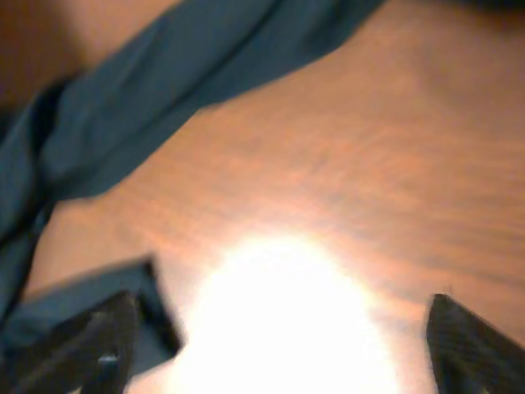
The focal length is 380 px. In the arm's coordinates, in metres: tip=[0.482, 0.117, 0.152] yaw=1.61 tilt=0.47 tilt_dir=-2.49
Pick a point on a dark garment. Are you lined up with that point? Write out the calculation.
Dark garment: at (46, 153)
Where the gripper would land: (352, 227)
Offset right in the image ~ -0.255 m
Offset up in the image ~ 0.051 m
Image right, in the arm's axes = (cos(yaw), sin(yaw)) = (cos(1.61), sin(1.61)) = (-0.039, 0.999)
Image up, in the arm's axes = (-sin(yaw), cos(yaw)) = (-0.999, -0.039)
Move = offset right * image right + offset up * image up = -0.255 * (-0.039, 0.999) + 0.051 * (-0.999, -0.039) = (-0.041, -0.257) m
Goal = tip + move = (0.482, 0.117) + (-0.041, -0.257) = (0.441, -0.140) m
Distance to move = sqrt((-0.041)**2 + (-0.257)**2) = 0.260 m
Lined up (within 0.02 m)? 0.260 >= 0.02, so no
